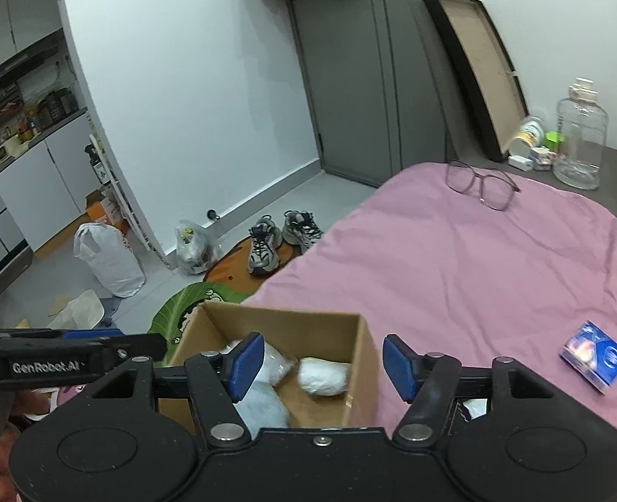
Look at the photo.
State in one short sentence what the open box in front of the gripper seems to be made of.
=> The open box seems to be made of cardboard.
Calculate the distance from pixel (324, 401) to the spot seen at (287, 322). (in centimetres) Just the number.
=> 8.7
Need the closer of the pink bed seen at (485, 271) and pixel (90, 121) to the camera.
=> pink bed seen at (485, 271)
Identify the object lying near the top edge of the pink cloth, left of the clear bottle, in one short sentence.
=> It is a pair of eyeglasses.
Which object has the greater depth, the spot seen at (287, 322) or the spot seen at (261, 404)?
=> spot seen at (287, 322)
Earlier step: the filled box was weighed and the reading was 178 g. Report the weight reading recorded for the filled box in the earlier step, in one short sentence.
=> The filled box weighed 178 g.
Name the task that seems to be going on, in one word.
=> Packing
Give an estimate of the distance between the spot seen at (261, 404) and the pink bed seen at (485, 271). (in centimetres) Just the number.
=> 29.3
